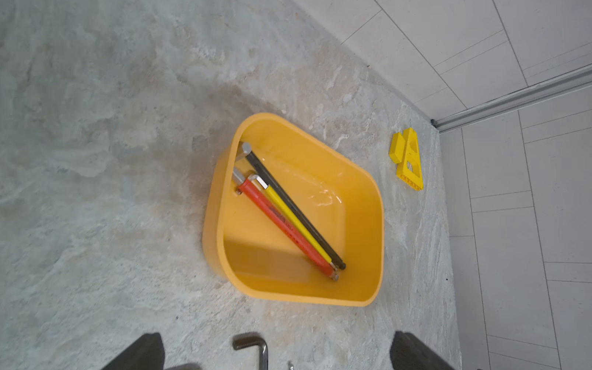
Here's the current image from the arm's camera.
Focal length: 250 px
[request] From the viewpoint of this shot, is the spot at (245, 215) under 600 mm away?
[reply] Yes
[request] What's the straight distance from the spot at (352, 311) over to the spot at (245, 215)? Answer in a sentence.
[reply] The distance separating the spot at (352, 311) and the spot at (245, 215) is roughly 231 mm.
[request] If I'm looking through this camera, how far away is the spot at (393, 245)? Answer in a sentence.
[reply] From where the picture was taken, the spot at (393, 245) is about 497 mm away.
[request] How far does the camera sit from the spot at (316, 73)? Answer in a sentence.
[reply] The depth of the spot at (316, 73) is 420 mm.
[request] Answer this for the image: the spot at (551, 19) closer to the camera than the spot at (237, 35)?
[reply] No
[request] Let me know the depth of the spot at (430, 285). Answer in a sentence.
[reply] The z-distance from the camera to the spot at (430, 285) is 575 mm.
